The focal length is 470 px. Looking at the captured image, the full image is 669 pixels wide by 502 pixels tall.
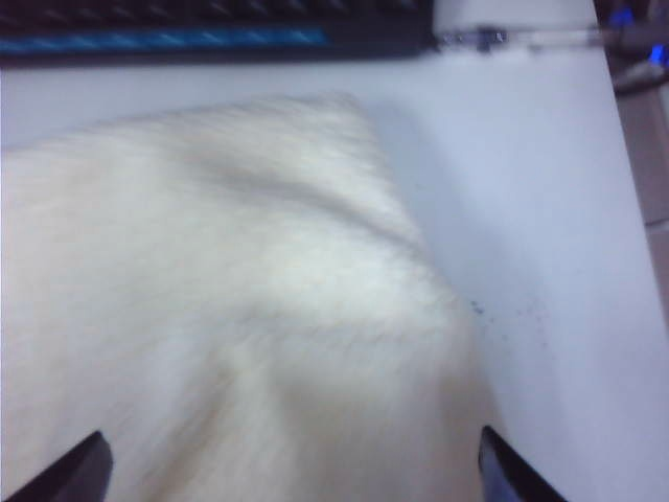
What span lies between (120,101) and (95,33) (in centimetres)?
3.7

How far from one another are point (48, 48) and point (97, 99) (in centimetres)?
3.9

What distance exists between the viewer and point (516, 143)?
212 mm

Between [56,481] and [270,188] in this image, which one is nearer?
[56,481]

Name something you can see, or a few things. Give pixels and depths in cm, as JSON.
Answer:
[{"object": "cloth", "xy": [241, 315], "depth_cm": 15.7}]

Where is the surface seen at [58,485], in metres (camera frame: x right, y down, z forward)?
(-0.047, 0.040, 0.080)

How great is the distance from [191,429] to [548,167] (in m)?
0.172

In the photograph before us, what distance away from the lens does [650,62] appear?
22.5 centimetres

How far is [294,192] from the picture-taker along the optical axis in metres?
0.174

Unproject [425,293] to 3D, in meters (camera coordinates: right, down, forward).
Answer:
(0.028, 0.014, 0.154)

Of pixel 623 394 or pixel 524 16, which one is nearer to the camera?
pixel 623 394

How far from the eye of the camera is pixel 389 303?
0.503 ft

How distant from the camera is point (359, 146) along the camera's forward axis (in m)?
0.187

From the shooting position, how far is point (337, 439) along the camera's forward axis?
0.141 meters

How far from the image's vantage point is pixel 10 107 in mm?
274

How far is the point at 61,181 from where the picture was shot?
0.597ft

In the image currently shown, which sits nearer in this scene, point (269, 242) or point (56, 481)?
point (56, 481)

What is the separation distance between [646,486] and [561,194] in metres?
0.110
